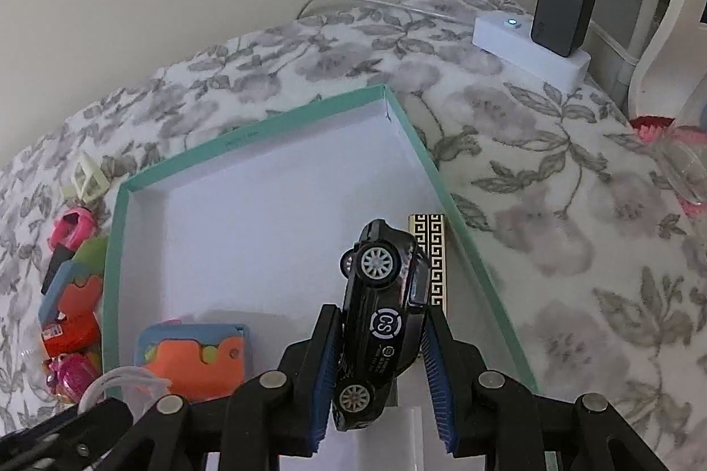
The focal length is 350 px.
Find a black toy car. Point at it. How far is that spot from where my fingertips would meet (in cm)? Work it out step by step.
Where the fingertips would meet: pixel (380, 319), depth ≈ 12.9 cm
Black toy car: pixel (388, 269), depth ≈ 10.6 cm
Forward = object depth − fingertip depth = 10.6 − 12.9 = -2.3 cm
Right of the fingertips ≈ 0.2 cm
Down from the fingertips ≈ -2.2 cm
Total distance = √(forward² + right² + down²) = √((-2.3)² + 0.2² + (-2.2)²) = 3.2 cm
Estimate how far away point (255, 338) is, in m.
0.184
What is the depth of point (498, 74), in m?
0.284
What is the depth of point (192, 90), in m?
0.330
